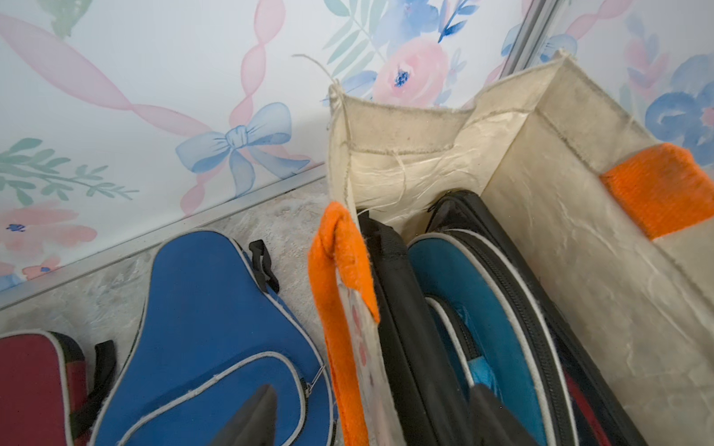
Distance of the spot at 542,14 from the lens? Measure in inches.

18.1 inches.

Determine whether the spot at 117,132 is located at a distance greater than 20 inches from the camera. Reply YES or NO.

NO.

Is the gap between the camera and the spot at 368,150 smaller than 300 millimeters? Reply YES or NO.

YES.

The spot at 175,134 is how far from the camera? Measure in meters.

0.347 meters.

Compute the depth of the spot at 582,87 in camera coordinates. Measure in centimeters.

15.8 centimeters.

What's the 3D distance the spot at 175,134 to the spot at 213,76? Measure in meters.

0.077 meters.

